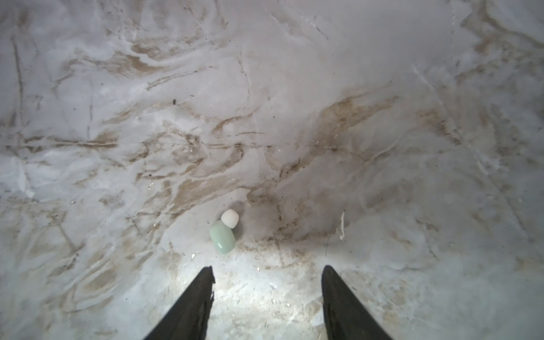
Prompt: What's the straight distance from the spot at pixel x=260, y=78 over to the spot at pixel x=351, y=63? (in millimeters)
Response: 68 mm.

Prompt: Give me the depth of the spot at pixel x=458, y=303. (in millimeters)
Response: 129 mm.

Prompt: The spot at pixel x=67, y=325 closer than 78 mm to the lens? Reply YES or NO.
Response: NO.

Prompt: Roughly how far is the spot at pixel x=259, y=201 from the spot at pixel x=189, y=222 in the actual scene? (in millimeters)
Response: 54 mm.

Prompt: what depth is the spot at pixel x=260, y=78 at
(in millimeters)
Response: 143 mm.

Prompt: I'd like to know the distance between the spot at pixel x=67, y=325 and the spot at pixel x=355, y=235. (in millimeters)
Response: 227 mm.

Prompt: camera to the spot at pixel x=189, y=222 distance pls
(in millimeters)
Response: 142 mm.

